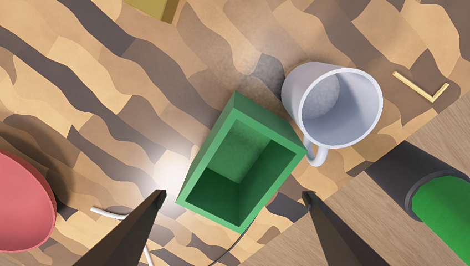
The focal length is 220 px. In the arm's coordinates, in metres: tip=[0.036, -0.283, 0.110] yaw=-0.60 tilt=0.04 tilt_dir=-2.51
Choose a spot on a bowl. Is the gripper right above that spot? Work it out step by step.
Bowl: at (24, 205)
Going straight down, the gripper lands at: (236, 127)
Offset right in the image ≈ -0.328 m
Offset up in the image ≈ -0.133 m
Image right, in the arm's axes = (cos(yaw), sin(yaw)) = (cos(-0.60), sin(-0.60)) = (0.825, -0.565)
Image up, in the arm's axes = (-sin(yaw), cos(yaw)) = (0.565, 0.825)
Move = offset right × image right + offset up × image up = -0.328 × (0.825, -0.565) + (-0.133) × (0.565, 0.825) = (-0.346, 0.076) m
Goal = tip + move = (0.036, -0.283) + (-0.346, 0.076) = (-0.310, -0.207) m
Distance to move = √((-0.346)² + 0.076²) = 0.354 m
Lined up (within 0.02 m)? 0.354 ≥ 0.02, so no
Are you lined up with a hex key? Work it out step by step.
Hex key: at (419, 90)
Going straight down, the gripper lands at: (236, 127)
Offset right in the image ≈ 0.222 m
Offset up in the image ≈ 0.054 m
Image right, in the arm's axes = (cos(yaw), sin(yaw)) = (cos(-0.60), sin(-0.60)) = (0.825, -0.565)
Image up, in the arm's axes = (-sin(yaw), cos(yaw)) = (0.565, 0.825)
Move = offset right × image right + offset up × image up = 0.222 × (0.825, -0.565) + 0.054 × (0.565, 0.825) = (0.214, -0.081) m
Goal = tip + move = (0.036, -0.283) + (0.214, -0.081) = (0.250, -0.364) m
Distance to move = √(0.214² + (-0.081)²) = 0.229 m
Lined up (within 0.02 m)? 0.229 ≥ 0.02, so no
